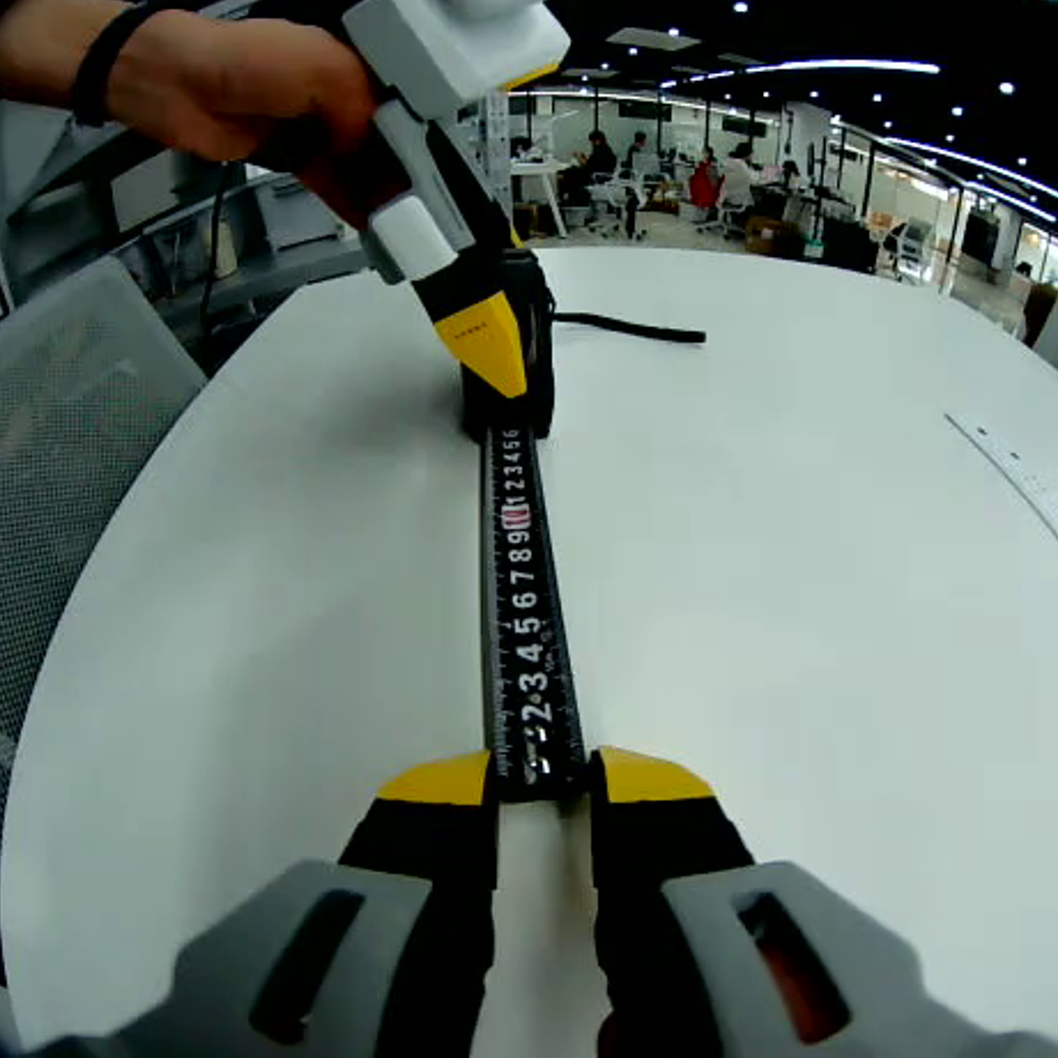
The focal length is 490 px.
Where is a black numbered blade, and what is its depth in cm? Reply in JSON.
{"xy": [534, 734], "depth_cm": 11.7}
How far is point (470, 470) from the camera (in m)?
0.227
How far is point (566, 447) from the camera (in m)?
0.239
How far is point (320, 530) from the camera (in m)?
0.199
